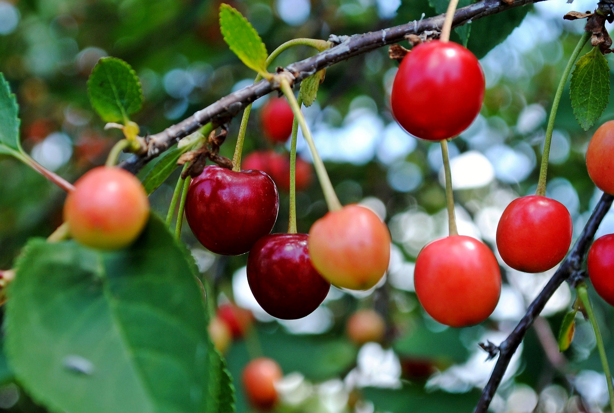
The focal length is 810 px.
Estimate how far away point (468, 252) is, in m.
0.16
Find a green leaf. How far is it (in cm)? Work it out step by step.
Location: (590, 88)
Edges: (585, 130), (595, 46)
Span in pixels = √((595 − 585)² + (130 − 46)²) = 85 px
True span ≈ 2.0 cm
Depth = focal length × true span ÷ span in pixels = 810 × 2.0 ÷ 85 = 19.1 cm
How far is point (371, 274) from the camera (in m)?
0.15
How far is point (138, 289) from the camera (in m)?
0.14
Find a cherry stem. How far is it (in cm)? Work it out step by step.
Location: (554, 114)
Edges: (535, 194), (584, 34)
Span in pixels = √((584 − 535)² + (194 − 34)²) = 167 px
True span ≈ 3.8 cm
Depth = focal length × true span ÷ span in pixels = 810 × 3.8 ÷ 167 = 18.4 cm
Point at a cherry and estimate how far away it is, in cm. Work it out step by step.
Location: (438, 90)
Edges: (418, 137), (457, 44)
Span in pixels = √((457 − 418)² + (137 − 44)²) = 101 px
True span ≈ 1.9 cm
Depth = focal length × true span ÷ span in pixels = 810 × 1.9 ÷ 101 = 15.2 cm
